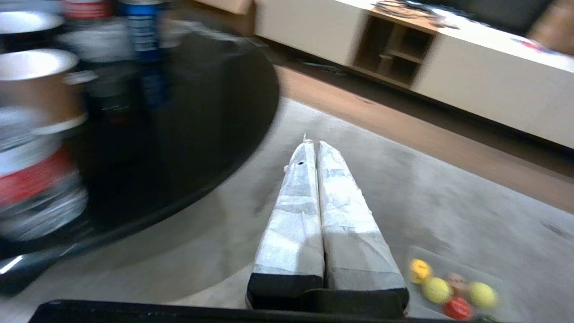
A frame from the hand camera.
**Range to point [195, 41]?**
About 723 mm

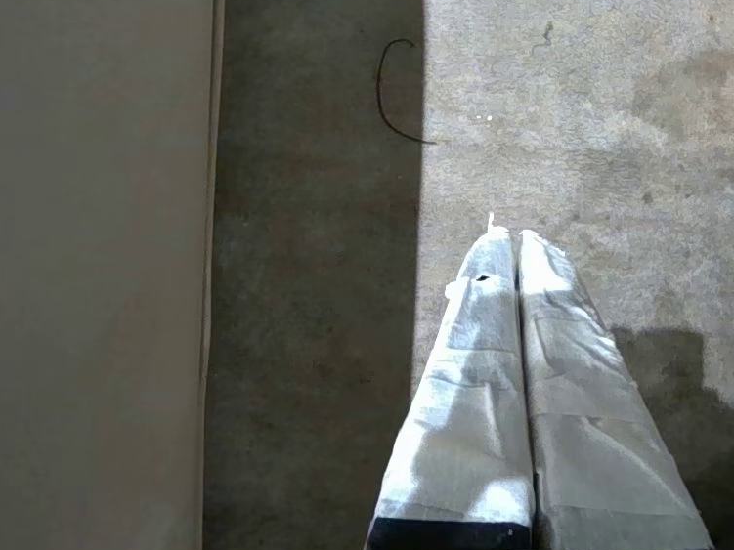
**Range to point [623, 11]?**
About 527 mm

